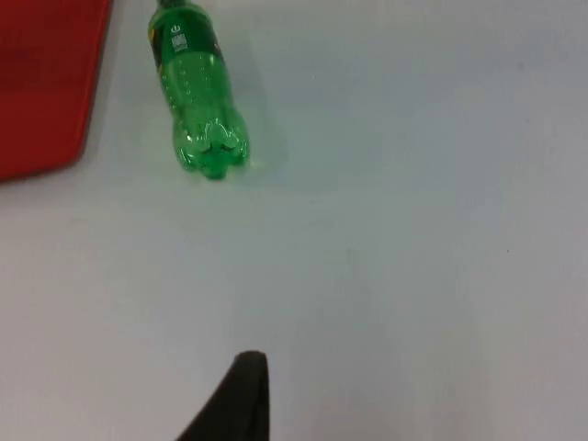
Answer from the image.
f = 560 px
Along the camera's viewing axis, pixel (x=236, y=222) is 454 mm out.
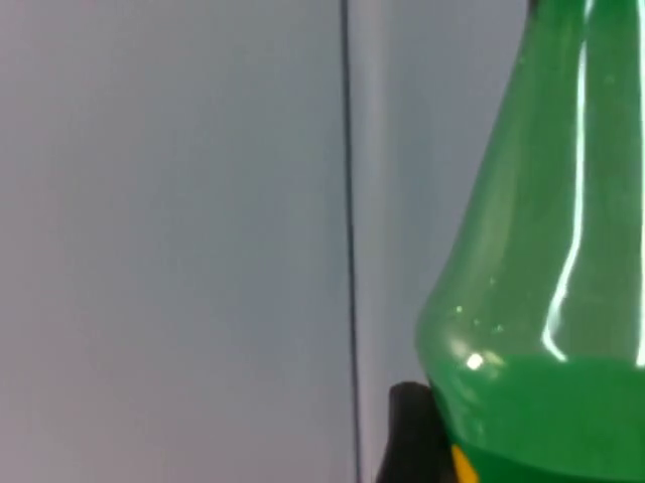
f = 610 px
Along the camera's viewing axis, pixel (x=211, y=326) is 296 mm out.
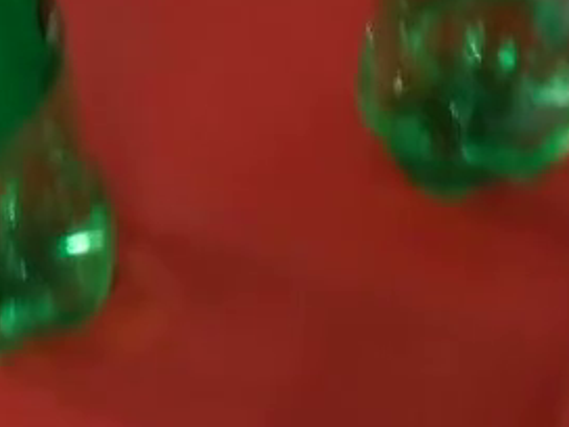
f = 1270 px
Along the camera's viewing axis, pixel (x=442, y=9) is 293 mm out.
